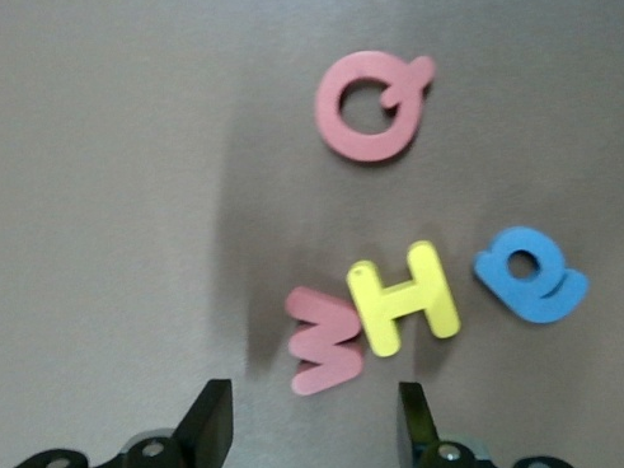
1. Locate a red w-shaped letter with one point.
column 322, row 341
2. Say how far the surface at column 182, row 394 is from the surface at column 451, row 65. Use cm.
roughly 14.6 centimeters
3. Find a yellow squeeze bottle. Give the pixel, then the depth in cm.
not visible
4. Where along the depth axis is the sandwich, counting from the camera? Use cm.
not in the image
